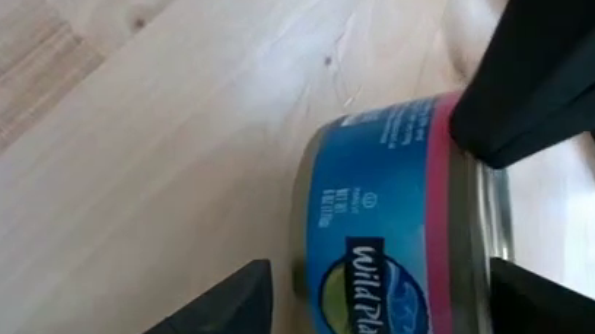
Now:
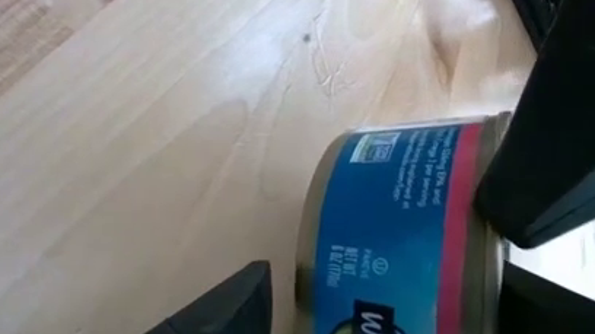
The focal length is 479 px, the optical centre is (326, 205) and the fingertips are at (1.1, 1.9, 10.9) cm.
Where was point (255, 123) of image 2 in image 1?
[276, 146]
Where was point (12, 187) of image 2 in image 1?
[45, 207]
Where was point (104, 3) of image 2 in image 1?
[134, 31]
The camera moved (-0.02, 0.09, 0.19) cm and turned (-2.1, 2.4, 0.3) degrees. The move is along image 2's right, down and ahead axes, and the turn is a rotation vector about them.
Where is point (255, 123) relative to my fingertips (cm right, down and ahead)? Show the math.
Match in image 1: (276, 146)
Lens distortion: small
With the camera's turn undone = (276, 146) rotated by (2.1, -2.4, -0.3) degrees = (255, 128)
Parallax in y = 128 - 123 = 5 px, too small to triangulate
Depth by eye ~ 14.6 cm
Right of the camera = (x - centre x) * depth / focal length = (255 - 326) * 14.6 / 479 = -2.2 cm
Down from the camera = (y - centre y) * depth / focal length = (123 - 205) * 14.6 / 479 = -2.5 cm
Offset = (right, down, depth) - fingertips = (-2.2, -2.5, 14.6) - (1.1, 1.9, 10.9) = (-3.3, -4.4, 3.7) cm
Is that point where the fingertips would close? no
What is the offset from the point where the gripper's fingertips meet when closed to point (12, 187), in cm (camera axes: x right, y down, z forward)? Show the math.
Match in image 1: (45, 207)
Lens distortion: small
With the camera's turn undone = (45, 207) rotated by (2.1, -2.4, -0.3) degrees = (17, 191)
Parallax in x = 17 - 12 = 5 px, too small to triangulate
Depth by eye ~ 9.1 cm
Right of the camera = (x - centre x) * depth / focal length = (12 - 326) * 9.1 / 479 = -6.0 cm
Down from the camera = (y - centre y) * depth / focal length = (187 - 205) * 9.1 / 479 = -0.3 cm
Offset = (right, down, depth) - fingertips = (-6.0, -0.3, 9.1) - (1.1, 1.9, 10.9) = (-7.1, -2.2, -1.8) cm
Is that point where the fingertips would close? no
